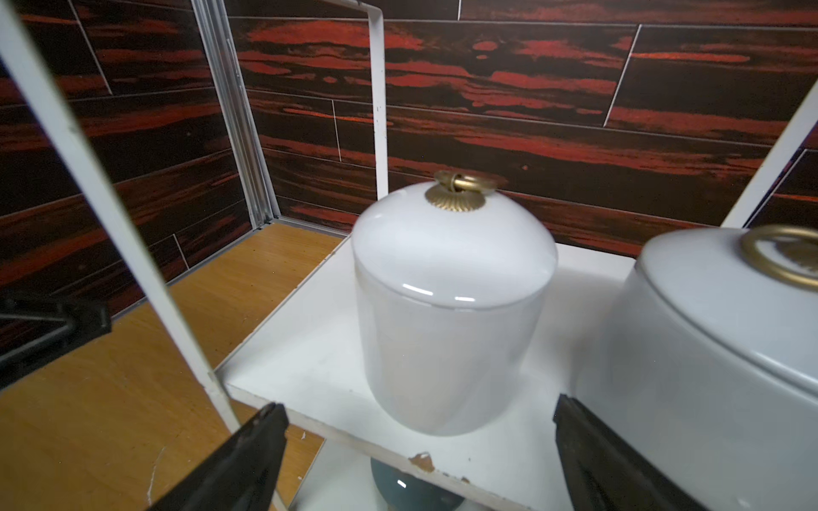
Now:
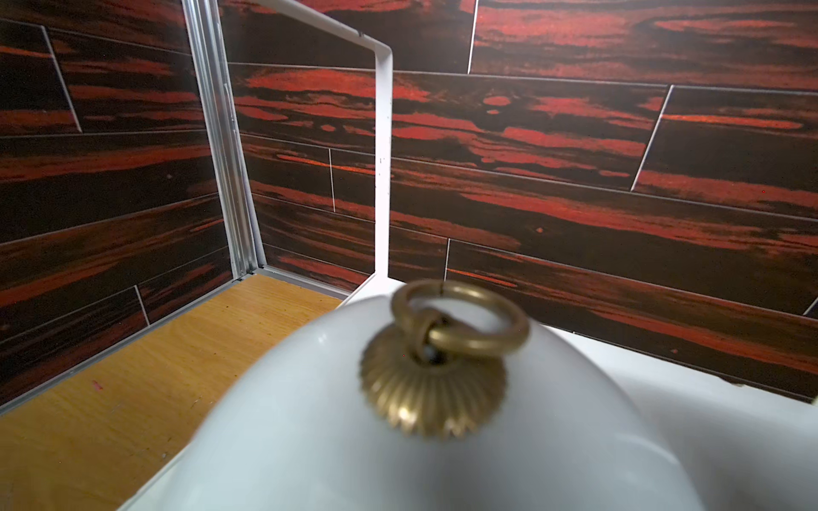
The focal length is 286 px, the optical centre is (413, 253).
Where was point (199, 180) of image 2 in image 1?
[214, 137]
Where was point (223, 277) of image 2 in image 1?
[244, 227]
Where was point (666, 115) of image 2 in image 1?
[635, 54]
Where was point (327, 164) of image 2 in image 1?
[331, 115]
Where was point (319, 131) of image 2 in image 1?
[322, 83]
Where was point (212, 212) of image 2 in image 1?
[228, 167]
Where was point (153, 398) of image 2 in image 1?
[210, 318]
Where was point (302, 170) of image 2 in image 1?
[308, 122]
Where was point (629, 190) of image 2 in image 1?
[602, 126]
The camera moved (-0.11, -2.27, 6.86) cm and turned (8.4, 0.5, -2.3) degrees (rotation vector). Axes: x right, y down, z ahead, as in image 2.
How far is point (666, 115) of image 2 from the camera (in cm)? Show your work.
In image 1: (635, 54)
Lens distortion: small, but non-square pixels can throw off triangulation
Estimated depth ~ 31.5 cm
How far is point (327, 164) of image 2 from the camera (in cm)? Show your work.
In image 1: (331, 115)
Lens distortion: small, but non-square pixels can throw off triangulation
Estimated depth ~ 49.4 cm
